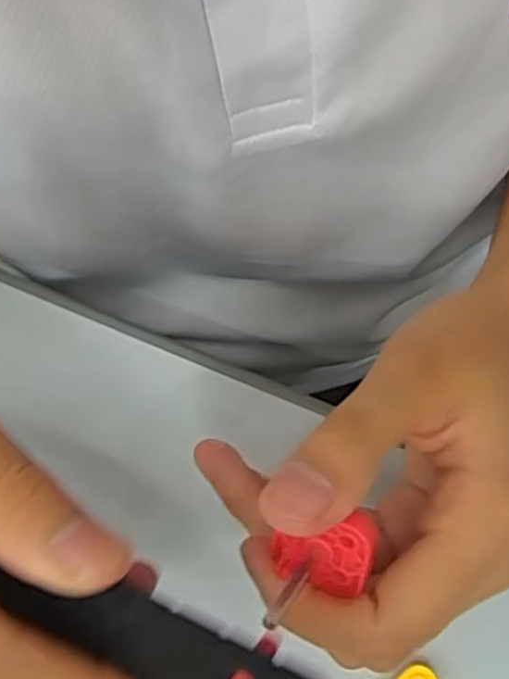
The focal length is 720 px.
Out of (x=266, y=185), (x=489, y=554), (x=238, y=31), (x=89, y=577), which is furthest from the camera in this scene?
(x=266, y=185)

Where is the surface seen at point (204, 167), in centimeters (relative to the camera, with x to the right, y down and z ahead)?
(-1.6, -5.4, 22.9)

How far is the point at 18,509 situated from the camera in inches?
6.21

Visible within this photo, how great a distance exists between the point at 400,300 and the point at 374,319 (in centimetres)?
1.6

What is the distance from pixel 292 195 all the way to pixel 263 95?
0.050m

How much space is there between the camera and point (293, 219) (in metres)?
0.271

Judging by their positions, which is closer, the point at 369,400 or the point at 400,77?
the point at 369,400

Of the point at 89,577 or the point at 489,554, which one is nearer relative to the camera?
the point at 89,577

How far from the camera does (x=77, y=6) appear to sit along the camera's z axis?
17.5 centimetres

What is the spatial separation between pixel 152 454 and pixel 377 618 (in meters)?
0.121

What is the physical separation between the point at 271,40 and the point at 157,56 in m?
0.033

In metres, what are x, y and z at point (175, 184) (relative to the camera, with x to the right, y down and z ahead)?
(-0.026, -0.051, 0.241)

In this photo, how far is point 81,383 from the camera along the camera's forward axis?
0.925ft

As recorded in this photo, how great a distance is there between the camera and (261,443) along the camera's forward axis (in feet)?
0.861

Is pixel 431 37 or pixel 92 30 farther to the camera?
pixel 431 37

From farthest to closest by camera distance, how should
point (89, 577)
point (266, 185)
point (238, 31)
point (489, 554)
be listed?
1. point (266, 185)
2. point (238, 31)
3. point (489, 554)
4. point (89, 577)

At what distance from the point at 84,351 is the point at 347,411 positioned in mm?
139

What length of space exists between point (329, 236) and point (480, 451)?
128 millimetres

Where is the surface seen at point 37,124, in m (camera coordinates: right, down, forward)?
(-0.061, -0.061, 0.208)

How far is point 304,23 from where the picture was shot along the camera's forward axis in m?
0.198

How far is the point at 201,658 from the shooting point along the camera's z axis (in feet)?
0.486

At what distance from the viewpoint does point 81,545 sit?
157 millimetres

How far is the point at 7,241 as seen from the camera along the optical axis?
29.5 centimetres
